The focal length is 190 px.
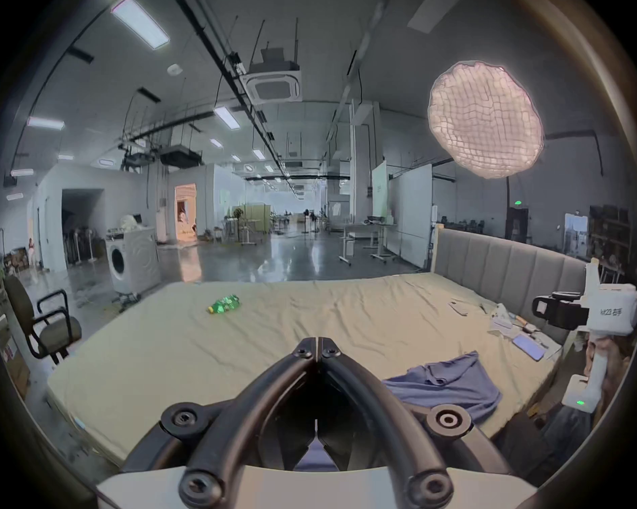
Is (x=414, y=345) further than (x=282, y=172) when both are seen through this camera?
No

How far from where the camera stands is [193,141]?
5.43 m

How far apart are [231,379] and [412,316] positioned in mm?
749

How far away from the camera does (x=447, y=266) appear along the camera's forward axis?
1.19 metres

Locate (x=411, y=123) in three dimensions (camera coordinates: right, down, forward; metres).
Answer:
(3.755, -5.254, 5.966)

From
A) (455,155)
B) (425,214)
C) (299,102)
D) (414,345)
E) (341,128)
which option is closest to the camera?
(414,345)

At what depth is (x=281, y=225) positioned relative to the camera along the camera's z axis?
23.672ft

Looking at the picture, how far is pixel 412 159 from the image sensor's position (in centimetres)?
696.7

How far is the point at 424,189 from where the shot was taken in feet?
9.17

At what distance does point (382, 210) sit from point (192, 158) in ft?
21.81

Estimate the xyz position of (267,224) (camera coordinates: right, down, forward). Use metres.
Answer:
(-1.930, -1.147, 7.024)

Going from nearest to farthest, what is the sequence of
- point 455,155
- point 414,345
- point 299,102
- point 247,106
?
point 414,345 < point 455,155 < point 247,106 < point 299,102

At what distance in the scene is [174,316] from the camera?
0.69 metres

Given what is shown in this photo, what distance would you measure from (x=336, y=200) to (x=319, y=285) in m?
6.67

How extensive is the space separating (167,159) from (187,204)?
200.7 cm

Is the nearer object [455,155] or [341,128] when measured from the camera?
[455,155]

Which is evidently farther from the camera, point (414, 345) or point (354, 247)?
point (354, 247)

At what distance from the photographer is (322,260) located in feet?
12.81

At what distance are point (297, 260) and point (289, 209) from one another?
414.1 cm

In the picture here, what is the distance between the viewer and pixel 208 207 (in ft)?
20.42

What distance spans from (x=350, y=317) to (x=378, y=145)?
6663mm

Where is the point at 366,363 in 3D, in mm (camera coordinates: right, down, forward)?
(146, 330, 512)

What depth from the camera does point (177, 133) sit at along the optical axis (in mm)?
4863
